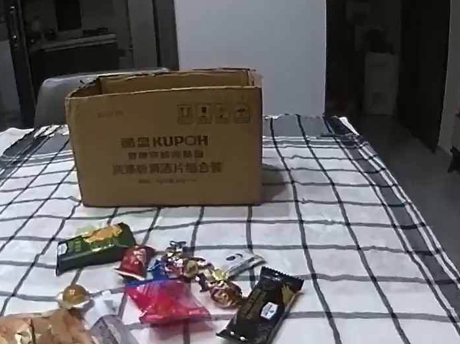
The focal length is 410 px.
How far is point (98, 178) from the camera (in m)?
0.51
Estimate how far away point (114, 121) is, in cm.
46.4
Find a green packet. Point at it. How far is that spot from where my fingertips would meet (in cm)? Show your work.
Where the fingertips would meet: pixel (189, 341), depth: about 12.9 cm
Green packet: pixel (105, 244), depth: about 42.4 cm
Forward = object depth - fingertip depth = 42.4 - 12.9 = 29.5 cm
Right of the fingertips: about -8.7 cm
Down from the fingertips: about -2.1 cm
Total distance = sqrt(forward^2 + right^2 + down^2) = sqrt(29.5^2 + (-8.7)^2 + (-2.1)^2) = 30.8 cm
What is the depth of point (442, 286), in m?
0.34
